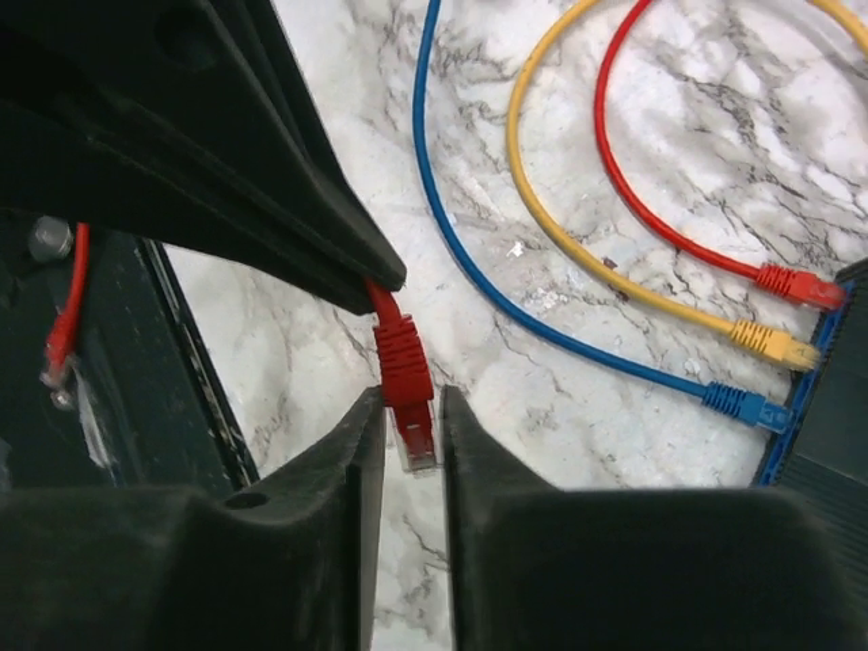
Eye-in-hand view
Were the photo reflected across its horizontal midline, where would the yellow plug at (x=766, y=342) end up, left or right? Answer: Right
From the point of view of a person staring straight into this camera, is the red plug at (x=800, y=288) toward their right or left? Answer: Left
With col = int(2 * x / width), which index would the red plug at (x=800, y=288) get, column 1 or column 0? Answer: Column 1
